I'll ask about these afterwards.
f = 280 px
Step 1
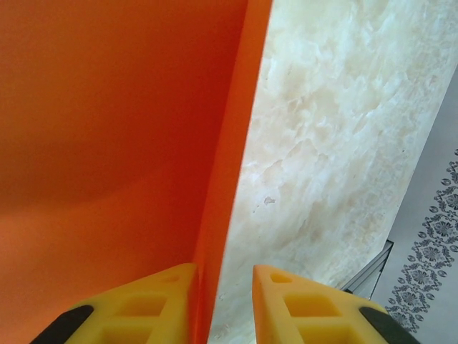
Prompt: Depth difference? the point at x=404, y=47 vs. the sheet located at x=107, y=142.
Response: 16.7 cm

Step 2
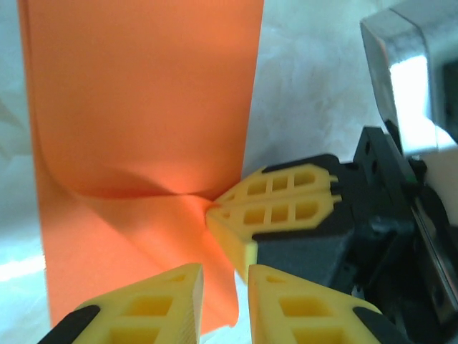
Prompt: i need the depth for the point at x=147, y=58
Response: 11.1 cm

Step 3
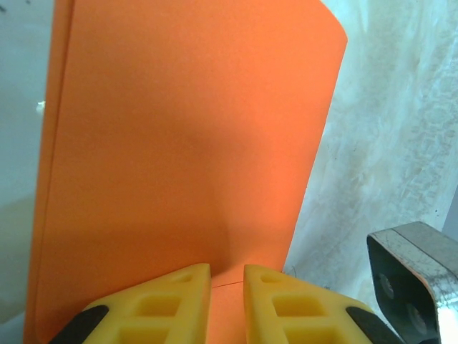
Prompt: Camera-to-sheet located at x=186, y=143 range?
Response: 7.4 cm

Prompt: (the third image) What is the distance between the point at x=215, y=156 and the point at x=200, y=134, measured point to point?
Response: 0.9 cm

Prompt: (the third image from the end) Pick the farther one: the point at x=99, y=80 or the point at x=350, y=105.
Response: The point at x=350, y=105

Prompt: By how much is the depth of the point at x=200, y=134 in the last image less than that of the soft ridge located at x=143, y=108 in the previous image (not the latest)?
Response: 3.9 cm

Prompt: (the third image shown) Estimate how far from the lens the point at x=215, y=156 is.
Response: 8.2 cm

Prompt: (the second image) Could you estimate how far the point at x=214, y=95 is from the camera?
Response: 13.4 cm

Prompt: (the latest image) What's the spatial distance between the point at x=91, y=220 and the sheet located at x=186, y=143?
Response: 2.9 cm

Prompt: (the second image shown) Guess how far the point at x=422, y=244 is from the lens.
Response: 9.5 cm

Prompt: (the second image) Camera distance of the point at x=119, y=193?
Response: 11.9 cm

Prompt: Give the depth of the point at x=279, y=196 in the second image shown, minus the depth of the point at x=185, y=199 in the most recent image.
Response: 5.1 cm

